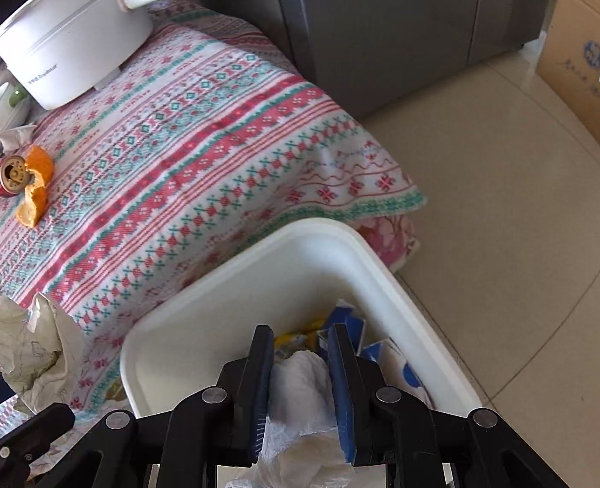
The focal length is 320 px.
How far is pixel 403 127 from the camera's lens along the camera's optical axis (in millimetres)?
596

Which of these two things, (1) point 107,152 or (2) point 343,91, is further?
(2) point 343,91

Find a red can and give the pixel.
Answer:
(0, 177)

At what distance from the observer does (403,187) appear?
275mm

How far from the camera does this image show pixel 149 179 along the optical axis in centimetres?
23.2

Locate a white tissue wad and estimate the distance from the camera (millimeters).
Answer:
[300,405], 79 millimeters

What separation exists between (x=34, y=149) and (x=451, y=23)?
0.71 meters

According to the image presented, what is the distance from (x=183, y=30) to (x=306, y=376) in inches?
18.44

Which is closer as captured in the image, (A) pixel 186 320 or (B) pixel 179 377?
(A) pixel 186 320

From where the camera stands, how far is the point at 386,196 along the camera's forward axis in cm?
27.5

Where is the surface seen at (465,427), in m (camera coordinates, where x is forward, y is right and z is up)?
(0.054, 0.036, -0.040)

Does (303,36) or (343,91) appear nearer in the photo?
(303,36)

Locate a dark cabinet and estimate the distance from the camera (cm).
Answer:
[386, 23], 40.9 cm

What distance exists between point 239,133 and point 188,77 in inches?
5.12

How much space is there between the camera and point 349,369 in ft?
0.24

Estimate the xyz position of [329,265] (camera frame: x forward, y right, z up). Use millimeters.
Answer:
(287, 27, -19)

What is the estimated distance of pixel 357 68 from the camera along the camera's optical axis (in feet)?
1.52

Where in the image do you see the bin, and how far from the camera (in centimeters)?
(231, 302), 27.5 centimeters

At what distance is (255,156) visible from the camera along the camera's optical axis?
21.7 cm

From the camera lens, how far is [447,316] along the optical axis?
1.462 feet

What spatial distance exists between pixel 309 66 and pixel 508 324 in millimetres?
510
